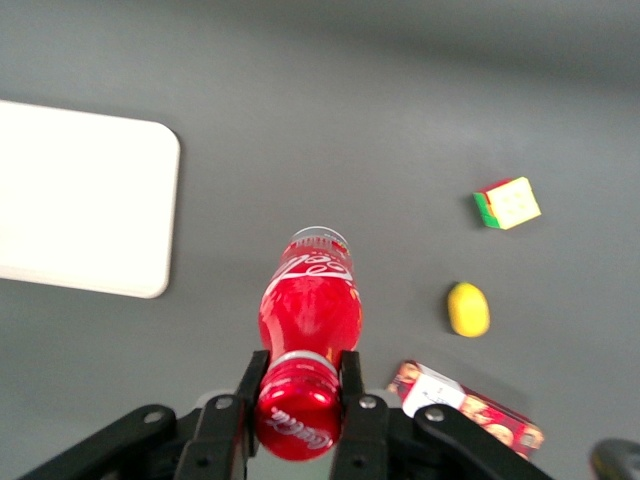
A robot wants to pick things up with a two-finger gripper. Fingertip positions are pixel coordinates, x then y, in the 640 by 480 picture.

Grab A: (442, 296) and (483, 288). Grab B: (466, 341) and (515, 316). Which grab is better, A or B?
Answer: A

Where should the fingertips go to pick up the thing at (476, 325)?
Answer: [[441, 324], [489, 296]]

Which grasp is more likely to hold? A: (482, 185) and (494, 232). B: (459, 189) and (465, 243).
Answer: A

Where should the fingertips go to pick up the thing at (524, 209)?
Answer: [[494, 232], [513, 173]]

